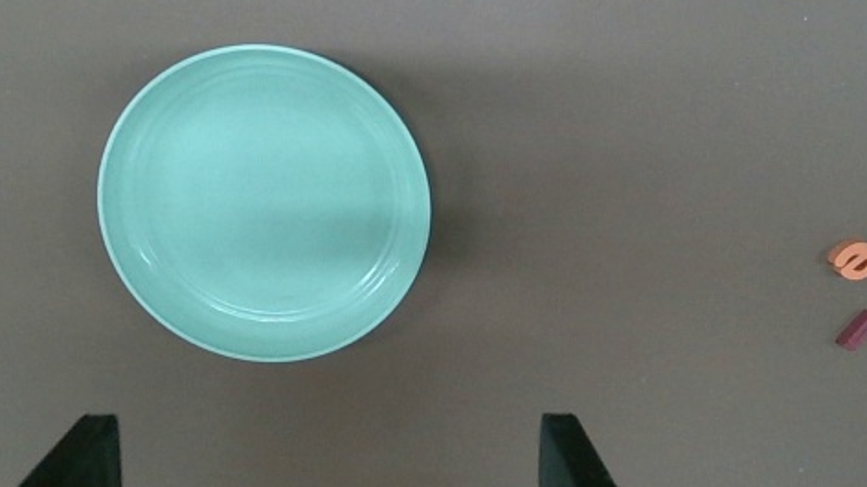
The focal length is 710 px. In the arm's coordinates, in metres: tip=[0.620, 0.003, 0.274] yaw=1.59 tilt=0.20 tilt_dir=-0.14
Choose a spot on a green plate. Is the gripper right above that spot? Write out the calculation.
Green plate: pixel (267, 208)
Going straight down, the gripper lands at: (373, 136)
Gap right in the image ≈ -0.067 m
Gap up in the image ≈ -0.045 m
Image right, in the arm's axes = (cos(yaw), sin(yaw)) = (cos(1.59), sin(1.59)) = (-0.019, 1.000)
Image up, in the arm's axes = (-sin(yaw), cos(yaw)) = (-1.000, -0.019)
Move = gap right × image right + gap up × image up = -0.067 × (-0.019, 1.000) + (-0.045) × (-1.000, -0.019) = (0.046, -0.066) m
Goal = tip + move = (0.620, 0.003) + (0.046, -0.066) = (0.666, -0.063) m
Length of the move = √(0.046² + (-0.066)²) = 0.080 m
Lined up (within 0.02 m)? 0.080 ≥ 0.02, so no
